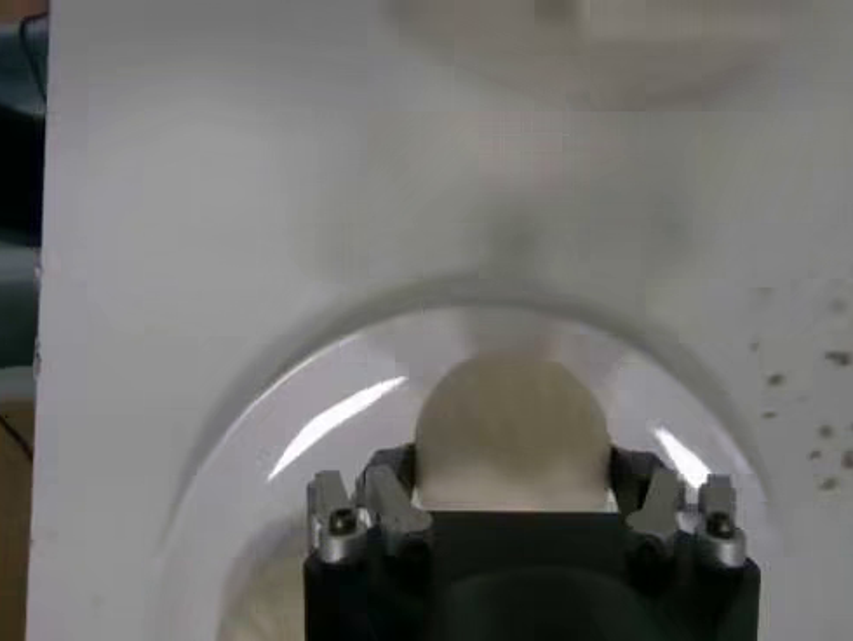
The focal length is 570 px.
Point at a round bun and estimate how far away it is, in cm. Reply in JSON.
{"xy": [507, 427], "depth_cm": 22.4}
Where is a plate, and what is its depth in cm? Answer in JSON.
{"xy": [270, 453], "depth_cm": 29.3}
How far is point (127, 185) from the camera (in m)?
0.32
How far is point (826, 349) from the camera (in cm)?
32.5
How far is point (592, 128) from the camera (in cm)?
33.2
